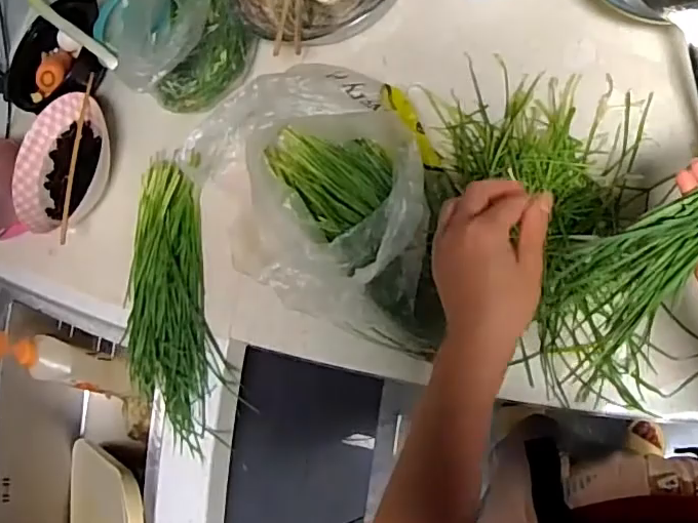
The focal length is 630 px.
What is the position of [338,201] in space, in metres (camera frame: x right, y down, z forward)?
(-0.012, -0.065, 0.709)

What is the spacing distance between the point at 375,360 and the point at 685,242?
39.8 centimetres

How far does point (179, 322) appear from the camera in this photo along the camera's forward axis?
76.8 centimetres

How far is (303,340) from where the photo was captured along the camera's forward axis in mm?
726

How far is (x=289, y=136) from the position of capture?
776mm

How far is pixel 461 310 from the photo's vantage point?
16.17 inches

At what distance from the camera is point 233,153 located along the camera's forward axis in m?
0.785

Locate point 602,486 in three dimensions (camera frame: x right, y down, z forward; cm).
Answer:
(19.3, 19.0, 46.6)

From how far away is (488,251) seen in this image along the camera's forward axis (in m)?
0.406

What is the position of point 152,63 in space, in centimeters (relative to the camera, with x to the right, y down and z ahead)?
(-23.7, -20.8, 67.7)

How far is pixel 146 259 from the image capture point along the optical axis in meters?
0.793

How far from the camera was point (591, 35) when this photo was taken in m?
0.672

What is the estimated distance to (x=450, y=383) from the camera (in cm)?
40.4
